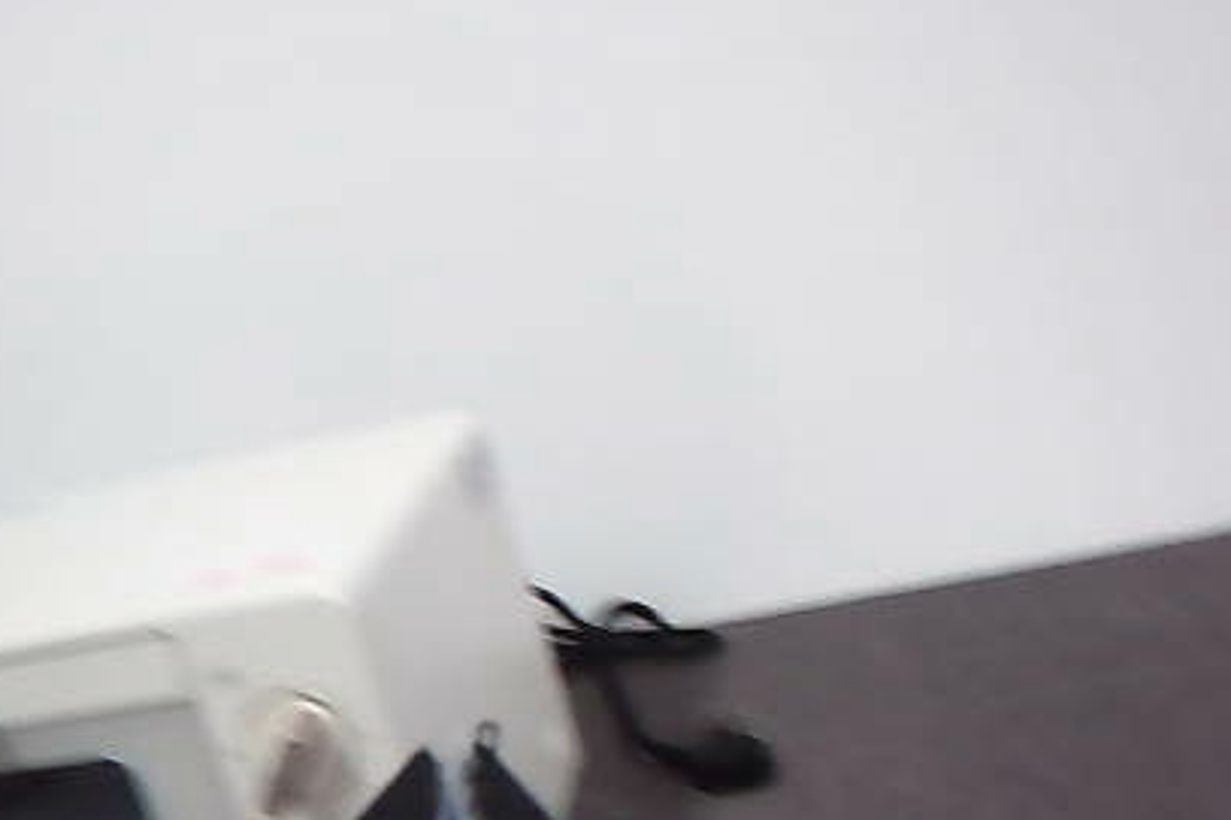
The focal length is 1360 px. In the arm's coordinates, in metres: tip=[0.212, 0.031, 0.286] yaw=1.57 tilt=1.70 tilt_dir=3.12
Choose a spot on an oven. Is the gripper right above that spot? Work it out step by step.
Oven: pixel (13, 764)
Where the gripper would land: below the image
Error right in the image ≈ -0.183 m
Error up in the image ≈ 0.321 m
Image right, in the arm's axes = (cos(yaw), sin(yaw)) = (cos(1.57), sin(1.57)) = (0.001, 1.000)
Image up, in the arm's axes = (-sin(yaw), cos(yaw)) = (-1.000, 0.001)
Move = error right * image right + error up * image up = -0.183 * (0.001, 1.000) + 0.321 * (-1.000, 0.001) = (-0.321, -0.183) m
Goal = tip + move = (0.212, 0.031) + (-0.321, -0.183) = (-0.109, -0.152) m
Length of the move = sqrt((-0.321)^2 + (-0.183)^2) = 0.369 m
Lined up (within 0.02 m)? 0.369 >= 0.02, so no
